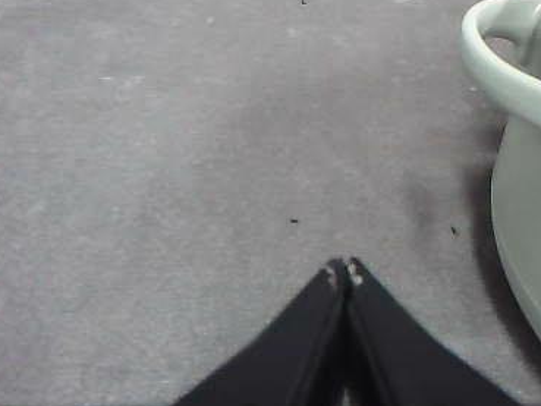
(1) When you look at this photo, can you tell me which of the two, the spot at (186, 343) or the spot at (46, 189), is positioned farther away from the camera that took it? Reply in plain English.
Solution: Looking at the spot at (186, 343) and the spot at (46, 189), the one further back is the spot at (46, 189).
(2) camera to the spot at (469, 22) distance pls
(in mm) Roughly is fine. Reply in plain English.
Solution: The spot at (469, 22) is at a depth of 185 mm.
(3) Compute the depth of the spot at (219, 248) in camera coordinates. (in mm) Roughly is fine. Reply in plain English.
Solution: Along the camera's viewing axis, the spot at (219, 248) is 296 mm out.
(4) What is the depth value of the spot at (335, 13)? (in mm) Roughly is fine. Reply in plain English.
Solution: In camera coordinates, the spot at (335, 13) has a depth of 475 mm.
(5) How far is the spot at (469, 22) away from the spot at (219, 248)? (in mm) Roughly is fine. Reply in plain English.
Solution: The spot at (219, 248) lies at a distance from the spot at (469, 22) of about 154 mm.
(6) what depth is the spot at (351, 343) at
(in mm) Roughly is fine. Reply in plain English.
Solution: In camera coordinates, the spot at (351, 343) has a depth of 112 mm.
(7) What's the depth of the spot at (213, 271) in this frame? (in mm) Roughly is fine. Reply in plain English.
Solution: In camera coordinates, the spot at (213, 271) has a depth of 286 mm.
